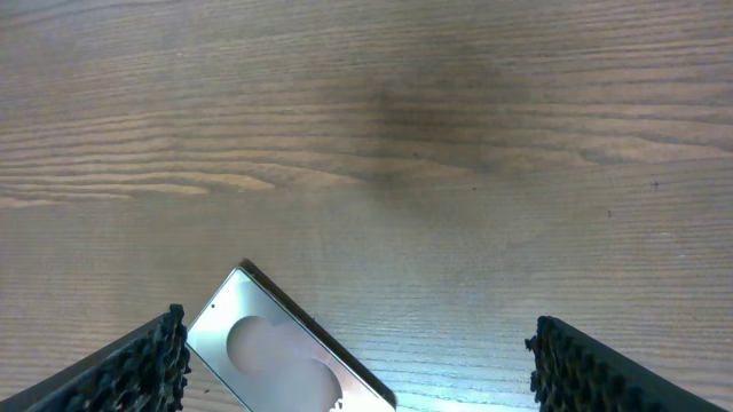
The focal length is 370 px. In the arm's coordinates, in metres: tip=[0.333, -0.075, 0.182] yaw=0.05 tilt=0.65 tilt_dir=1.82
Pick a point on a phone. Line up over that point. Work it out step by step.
Phone: at (281, 355)
Going straight down, the gripper lands at: (404, 296)
Offset right in the picture ≈ -0.093 m
Offset up in the picture ≈ -0.045 m
Picture right, in the arm's axes = (cos(yaw), sin(yaw)) = (cos(0.05), sin(0.05)) = (0.999, 0.050)
Picture up, in the arm's axes = (-sin(yaw), cos(yaw)) = (-0.050, 0.999)
Move = offset right * picture right + offset up * picture up = -0.093 * (0.999, 0.050) + (-0.045) * (-0.050, 0.999) = (-0.091, -0.050) m
Target = tip + move = (0.333, -0.075) + (-0.091, -0.050) = (0.242, -0.125) m
Length of the move = sqrt((-0.091)^2 + (-0.050)^2) = 0.104 m
Lined up already (within 0.02 m)? 0.104 >= 0.02, so no
